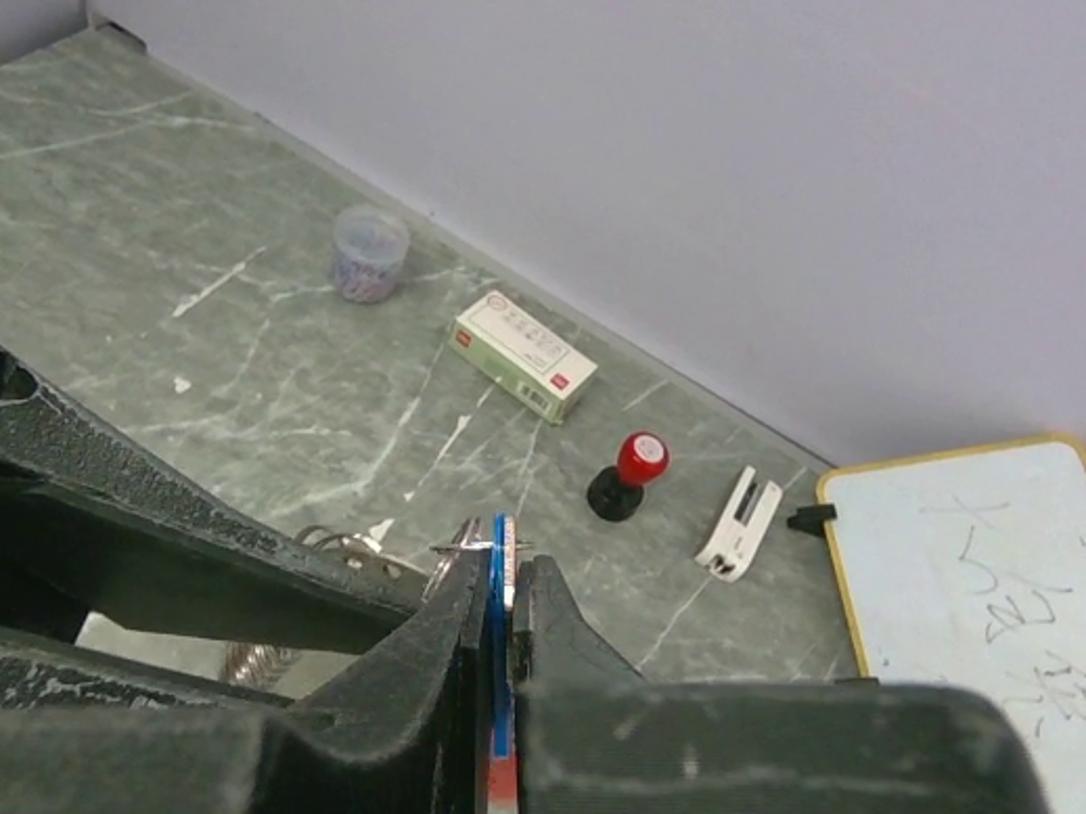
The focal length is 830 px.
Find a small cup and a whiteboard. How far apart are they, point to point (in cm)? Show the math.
Small cup: at (369, 235), depth ≈ 65.3 cm
Whiteboard: at (986, 570), depth ≈ 62.7 cm
Difference in the image plane ≈ 54.6 cm
Depth difference = 65.3 - 62.7 = 2.6 cm
Straight-line distance = √(difference in the image plane² + depth difference²) = √(54.6² + 2.6²) = 54.7 cm
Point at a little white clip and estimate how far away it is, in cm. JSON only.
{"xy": [731, 547], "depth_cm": 63.4}
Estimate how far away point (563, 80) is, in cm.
63.0
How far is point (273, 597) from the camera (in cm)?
13.9
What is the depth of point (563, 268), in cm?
75.5
